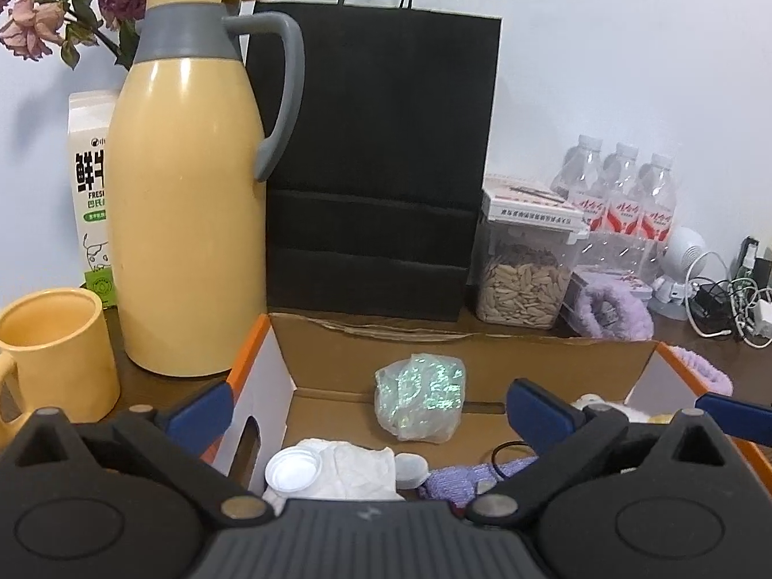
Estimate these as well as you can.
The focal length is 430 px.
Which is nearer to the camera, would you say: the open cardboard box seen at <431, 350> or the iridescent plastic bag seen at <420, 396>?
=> That's the iridescent plastic bag.
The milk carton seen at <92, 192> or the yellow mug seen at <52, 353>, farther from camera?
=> My answer is the milk carton.
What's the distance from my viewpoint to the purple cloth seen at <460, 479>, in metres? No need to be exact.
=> 0.25 m.
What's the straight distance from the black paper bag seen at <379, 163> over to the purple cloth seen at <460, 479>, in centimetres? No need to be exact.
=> About 31 cm apart.
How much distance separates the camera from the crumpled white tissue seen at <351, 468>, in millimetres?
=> It's about 205 mm away.
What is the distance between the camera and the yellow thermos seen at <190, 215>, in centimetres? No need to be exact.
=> It's roughly 29 cm from the lens.
